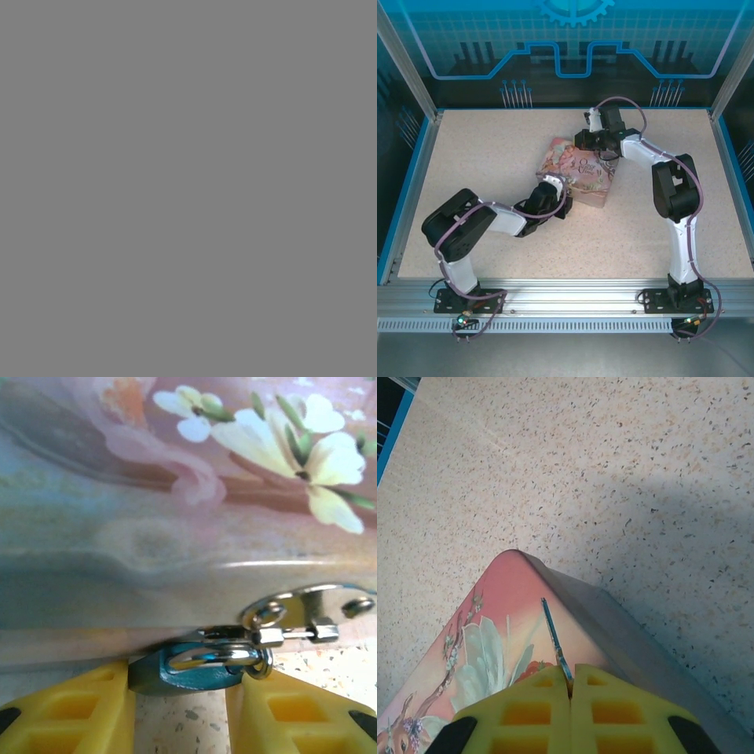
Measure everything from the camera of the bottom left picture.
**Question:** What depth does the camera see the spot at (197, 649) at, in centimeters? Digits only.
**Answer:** 7

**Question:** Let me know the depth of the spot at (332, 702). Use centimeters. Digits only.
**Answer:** 7

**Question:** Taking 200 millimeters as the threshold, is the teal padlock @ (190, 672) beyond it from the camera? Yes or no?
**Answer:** No.

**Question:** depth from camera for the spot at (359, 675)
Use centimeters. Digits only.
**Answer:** 13

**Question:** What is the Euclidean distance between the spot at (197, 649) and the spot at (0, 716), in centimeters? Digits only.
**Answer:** 4

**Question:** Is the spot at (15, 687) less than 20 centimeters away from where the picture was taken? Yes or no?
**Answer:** Yes.

